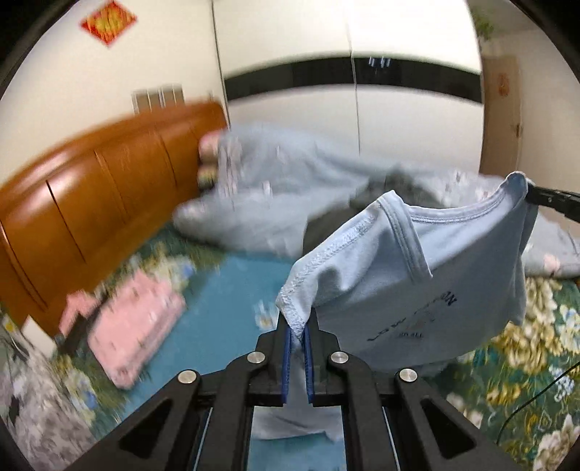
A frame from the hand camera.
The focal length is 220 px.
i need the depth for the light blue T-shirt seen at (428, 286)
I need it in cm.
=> 12.5 cm.
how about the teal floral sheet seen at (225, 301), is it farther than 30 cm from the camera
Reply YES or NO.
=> YES.
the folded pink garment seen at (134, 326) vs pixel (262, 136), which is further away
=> Pixel (262, 136).
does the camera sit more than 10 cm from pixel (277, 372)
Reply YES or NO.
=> NO.
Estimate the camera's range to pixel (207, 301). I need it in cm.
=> 59.1 cm.
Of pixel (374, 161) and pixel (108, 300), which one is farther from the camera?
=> Pixel (374, 161).
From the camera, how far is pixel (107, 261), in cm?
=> 70.5 cm.
